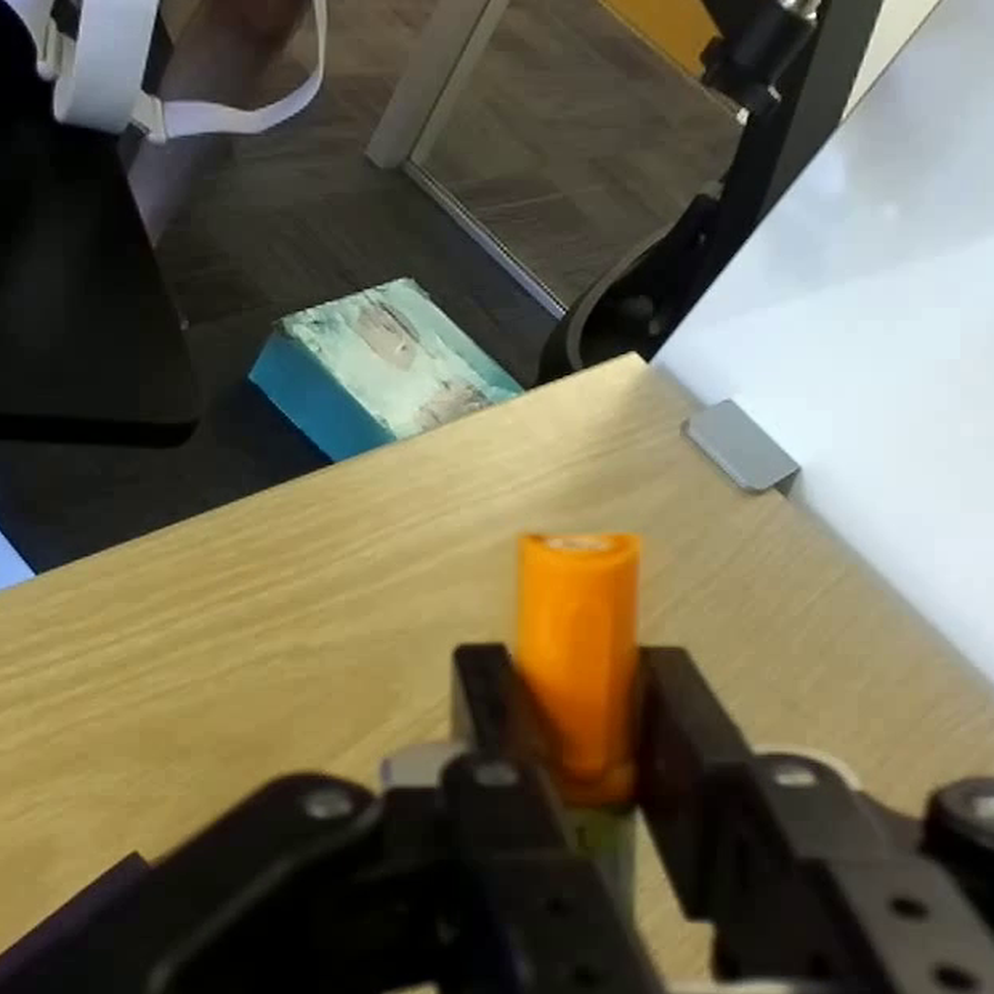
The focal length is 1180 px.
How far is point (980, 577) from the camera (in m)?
0.63
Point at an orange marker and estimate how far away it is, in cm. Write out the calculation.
Location: (581, 566)
Edges: (573, 805), (578, 534)
Span in the image = sqrt((578 - 573)^2 + (805 - 534)^2) = 271 px
True span: about 3.7 cm
Distance = focal length * true span / span in the image = 1180 * 3.7 / 271 = 16.1 cm
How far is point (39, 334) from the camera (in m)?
0.47
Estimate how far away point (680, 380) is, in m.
0.70
